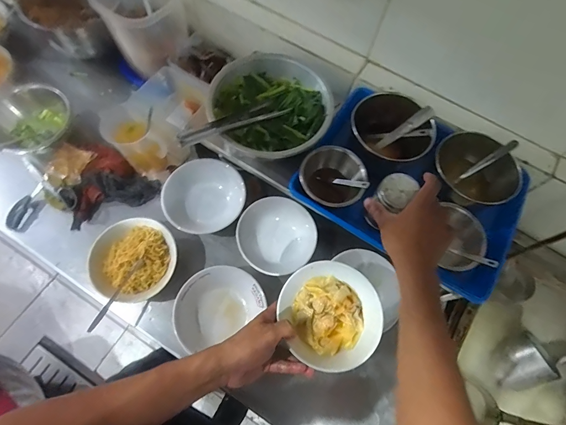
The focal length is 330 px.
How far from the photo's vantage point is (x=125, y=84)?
84.5 cm

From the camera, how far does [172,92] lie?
2.483ft

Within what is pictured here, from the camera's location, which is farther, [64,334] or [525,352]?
[64,334]

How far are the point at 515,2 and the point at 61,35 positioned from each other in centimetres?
93.2

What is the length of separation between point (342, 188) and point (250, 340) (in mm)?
312

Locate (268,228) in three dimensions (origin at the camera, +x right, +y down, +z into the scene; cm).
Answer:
(-2.9, 3.2, 65.0)

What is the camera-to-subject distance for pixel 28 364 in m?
1.425

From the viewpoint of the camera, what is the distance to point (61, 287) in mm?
1530

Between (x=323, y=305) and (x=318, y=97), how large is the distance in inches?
14.59

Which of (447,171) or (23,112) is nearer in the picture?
(447,171)

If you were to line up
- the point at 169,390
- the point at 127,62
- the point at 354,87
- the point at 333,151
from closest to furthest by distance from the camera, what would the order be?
1. the point at 169,390
2. the point at 333,151
3. the point at 354,87
4. the point at 127,62

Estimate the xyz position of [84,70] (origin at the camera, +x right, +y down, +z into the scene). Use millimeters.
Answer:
(-507, -363, 834)

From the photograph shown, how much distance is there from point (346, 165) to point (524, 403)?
620mm

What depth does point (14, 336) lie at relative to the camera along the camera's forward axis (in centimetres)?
146.1

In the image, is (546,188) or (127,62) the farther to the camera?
(127,62)

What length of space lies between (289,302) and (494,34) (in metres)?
0.630

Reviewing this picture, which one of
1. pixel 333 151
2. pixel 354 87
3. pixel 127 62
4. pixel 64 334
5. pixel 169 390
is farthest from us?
pixel 64 334

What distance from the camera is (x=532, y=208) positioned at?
2.275 ft

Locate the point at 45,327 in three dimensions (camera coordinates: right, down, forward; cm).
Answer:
(-107.2, 51.9, 147.2)

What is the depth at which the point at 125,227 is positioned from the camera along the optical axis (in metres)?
0.618

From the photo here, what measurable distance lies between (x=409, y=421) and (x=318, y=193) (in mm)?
380

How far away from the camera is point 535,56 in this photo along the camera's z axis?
0.611m

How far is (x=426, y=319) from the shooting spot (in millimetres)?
383
